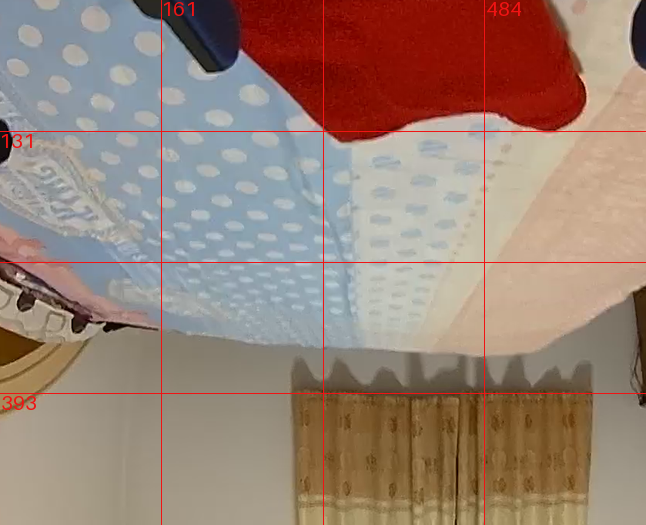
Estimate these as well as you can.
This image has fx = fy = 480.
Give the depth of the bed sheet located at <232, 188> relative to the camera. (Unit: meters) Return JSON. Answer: {"answer_m": 0.57}
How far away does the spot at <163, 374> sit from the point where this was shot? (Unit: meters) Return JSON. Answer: {"answer_m": 2.43}
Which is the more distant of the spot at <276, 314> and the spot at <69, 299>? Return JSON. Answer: {"answer": "spot at <69, 299>"}
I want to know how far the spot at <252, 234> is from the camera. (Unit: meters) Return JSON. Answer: {"answer_m": 0.70}
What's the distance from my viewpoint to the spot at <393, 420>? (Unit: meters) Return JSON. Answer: {"answer_m": 2.21}
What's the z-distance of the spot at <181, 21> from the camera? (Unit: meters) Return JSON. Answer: {"answer_m": 0.08}
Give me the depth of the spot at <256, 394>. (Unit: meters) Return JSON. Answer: {"answer_m": 2.38}
